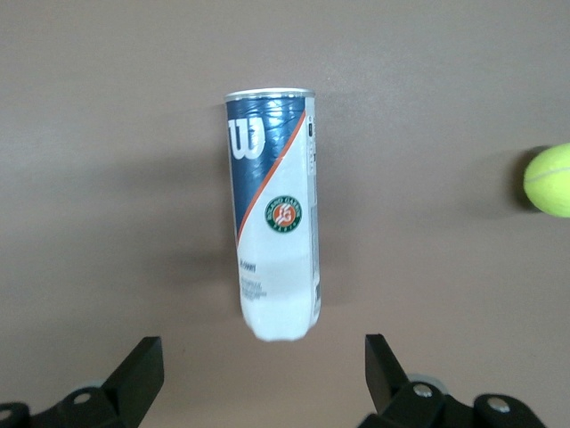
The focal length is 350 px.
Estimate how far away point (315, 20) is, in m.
0.301
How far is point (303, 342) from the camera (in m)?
0.375
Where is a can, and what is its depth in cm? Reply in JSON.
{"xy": [272, 215], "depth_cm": 27.3}
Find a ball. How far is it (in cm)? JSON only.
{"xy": [548, 178], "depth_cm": 29.6}
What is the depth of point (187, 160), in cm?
32.8
